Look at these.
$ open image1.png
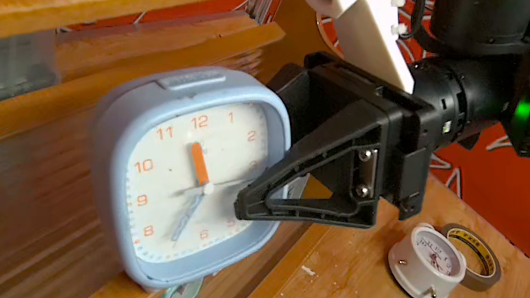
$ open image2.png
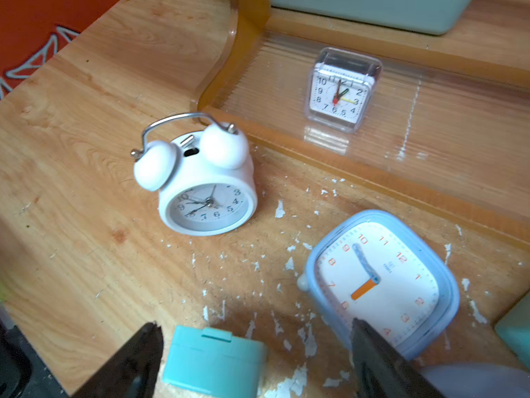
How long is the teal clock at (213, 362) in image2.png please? about 6 cm
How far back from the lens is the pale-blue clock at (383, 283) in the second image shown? about 18 cm
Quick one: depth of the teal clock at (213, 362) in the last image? about 14 cm
